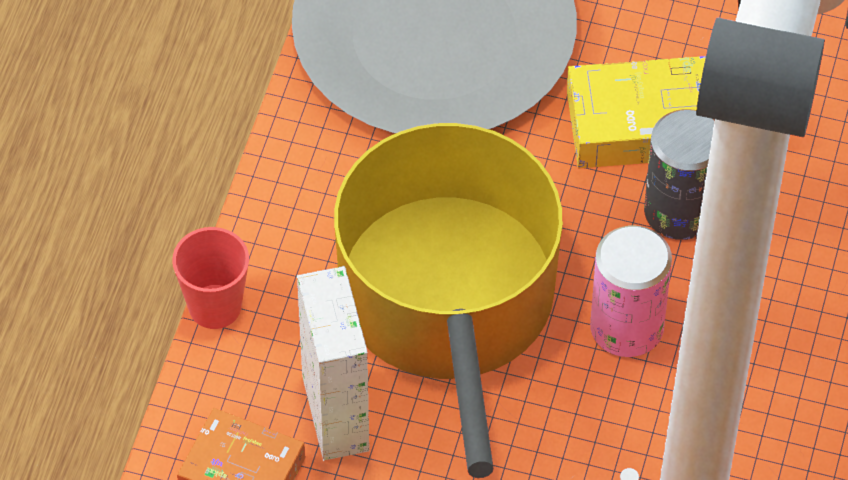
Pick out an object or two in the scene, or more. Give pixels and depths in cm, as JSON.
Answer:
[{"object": "pot", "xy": [450, 258], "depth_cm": 314.8}, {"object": "cup", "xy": [212, 275], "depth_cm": 312.2}]

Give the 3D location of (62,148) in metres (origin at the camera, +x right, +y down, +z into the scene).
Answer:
(-0.428, -0.108, 4.114)

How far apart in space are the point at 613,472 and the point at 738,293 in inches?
22.04

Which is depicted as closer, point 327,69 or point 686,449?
point 686,449

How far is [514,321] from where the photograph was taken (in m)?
3.034

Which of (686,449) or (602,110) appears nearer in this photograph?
(686,449)

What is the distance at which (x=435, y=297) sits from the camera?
312.6 cm

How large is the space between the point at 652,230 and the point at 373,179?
263 mm

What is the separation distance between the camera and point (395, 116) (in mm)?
3219

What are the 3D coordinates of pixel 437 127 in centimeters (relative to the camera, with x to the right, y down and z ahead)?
(1.2, -10.0, 309.4)

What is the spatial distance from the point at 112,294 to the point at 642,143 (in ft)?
3.302

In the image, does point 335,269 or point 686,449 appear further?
point 335,269

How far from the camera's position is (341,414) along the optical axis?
9.771ft

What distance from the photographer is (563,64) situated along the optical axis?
3241 mm

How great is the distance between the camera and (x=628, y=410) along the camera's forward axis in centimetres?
306.7

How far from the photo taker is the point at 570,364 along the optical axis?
309.3 centimetres

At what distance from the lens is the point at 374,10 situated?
129.89 inches

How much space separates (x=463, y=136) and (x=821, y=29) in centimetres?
40.5
